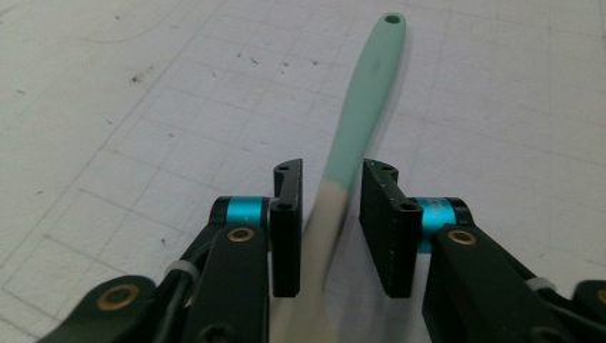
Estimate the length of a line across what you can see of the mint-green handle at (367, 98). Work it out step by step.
True size ≈ 1.7 cm
Edge pixels: (347, 91), (383, 105)
Size in pixels = √((383 - 347)² + (105 - 91)²) = 39 px
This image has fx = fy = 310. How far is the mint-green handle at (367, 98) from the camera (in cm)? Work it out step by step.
Distance = focal length × true size / size in pixels = 310 × 1.7 / 39 = 13.5 cm
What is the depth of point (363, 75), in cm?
14.4
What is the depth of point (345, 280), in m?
0.101
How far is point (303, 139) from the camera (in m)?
0.130
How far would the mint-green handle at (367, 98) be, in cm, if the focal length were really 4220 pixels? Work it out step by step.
Distance = focal length × true size / size in pixels = 4220 × 1.7 / 39 = 183.9 cm
